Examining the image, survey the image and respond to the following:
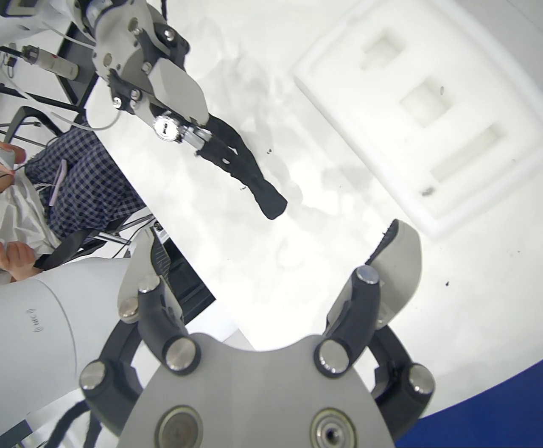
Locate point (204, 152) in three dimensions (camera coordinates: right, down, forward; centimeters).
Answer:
(-5.5, -5.8, 18.5)

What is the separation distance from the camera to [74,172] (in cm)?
57.8

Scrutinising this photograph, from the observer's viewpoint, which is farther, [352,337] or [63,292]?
[63,292]

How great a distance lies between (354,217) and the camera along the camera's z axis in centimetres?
32.3

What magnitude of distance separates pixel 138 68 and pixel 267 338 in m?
0.462

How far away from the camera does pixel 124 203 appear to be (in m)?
0.687

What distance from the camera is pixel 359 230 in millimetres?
323

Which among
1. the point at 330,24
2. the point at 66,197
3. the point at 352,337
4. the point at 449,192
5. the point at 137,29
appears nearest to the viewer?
the point at 352,337

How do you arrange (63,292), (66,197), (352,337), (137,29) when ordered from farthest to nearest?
1. (66,197)
2. (63,292)
3. (137,29)
4. (352,337)

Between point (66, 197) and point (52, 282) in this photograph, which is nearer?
point (52, 282)

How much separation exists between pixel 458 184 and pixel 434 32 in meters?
0.199

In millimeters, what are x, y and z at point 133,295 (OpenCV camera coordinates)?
(-57, 35, 86)

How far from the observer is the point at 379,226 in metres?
0.312

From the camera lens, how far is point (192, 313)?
808 mm

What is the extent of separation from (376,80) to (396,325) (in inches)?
14.82

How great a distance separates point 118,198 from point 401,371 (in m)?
0.805

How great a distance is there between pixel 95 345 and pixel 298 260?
1.256ft

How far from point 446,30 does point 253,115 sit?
0.293 metres

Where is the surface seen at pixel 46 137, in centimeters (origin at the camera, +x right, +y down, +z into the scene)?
(-181.9, -65.7, 155.4)

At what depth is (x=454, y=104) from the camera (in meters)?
0.235

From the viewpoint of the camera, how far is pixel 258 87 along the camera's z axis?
1.142 feet

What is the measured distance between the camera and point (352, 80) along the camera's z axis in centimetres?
27.0

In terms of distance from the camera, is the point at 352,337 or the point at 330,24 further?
the point at 330,24
